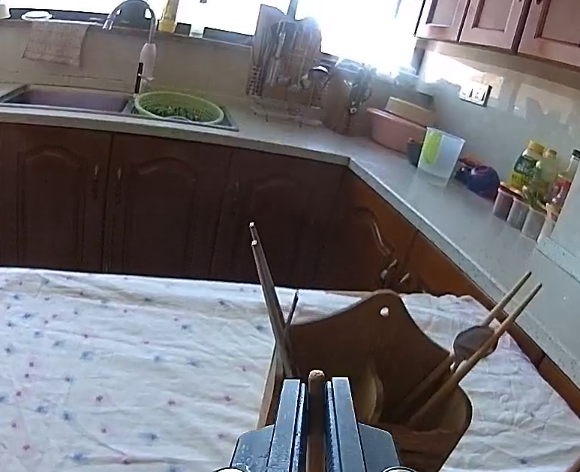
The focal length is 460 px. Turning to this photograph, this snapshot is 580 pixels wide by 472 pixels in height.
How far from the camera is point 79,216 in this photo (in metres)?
1.309

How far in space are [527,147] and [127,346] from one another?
4.639ft

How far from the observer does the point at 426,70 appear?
2094 millimetres

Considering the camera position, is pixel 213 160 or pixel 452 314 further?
pixel 213 160

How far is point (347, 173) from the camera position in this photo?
1.433 m

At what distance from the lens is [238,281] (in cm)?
153.6

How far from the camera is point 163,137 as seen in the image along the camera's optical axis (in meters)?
1.281

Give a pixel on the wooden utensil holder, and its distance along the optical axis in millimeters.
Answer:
(393, 360), 349 millimeters

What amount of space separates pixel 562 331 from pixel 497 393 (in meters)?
0.203

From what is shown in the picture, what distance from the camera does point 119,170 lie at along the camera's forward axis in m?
1.285

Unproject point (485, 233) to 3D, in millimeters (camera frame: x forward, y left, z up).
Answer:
(1047, -470, 12)

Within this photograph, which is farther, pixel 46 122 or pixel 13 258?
pixel 13 258

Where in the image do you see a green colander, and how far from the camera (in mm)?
(179, 108), 1480 mm

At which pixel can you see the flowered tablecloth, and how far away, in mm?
[70, 382], 407 mm

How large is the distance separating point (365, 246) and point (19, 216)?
3.435 feet

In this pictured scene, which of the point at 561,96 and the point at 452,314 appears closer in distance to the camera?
the point at 452,314

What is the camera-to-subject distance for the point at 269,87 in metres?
1.645

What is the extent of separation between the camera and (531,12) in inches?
41.31

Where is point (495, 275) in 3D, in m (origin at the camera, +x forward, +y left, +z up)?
(0.804, -0.383, -0.069)

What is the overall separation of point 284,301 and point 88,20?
5.455ft
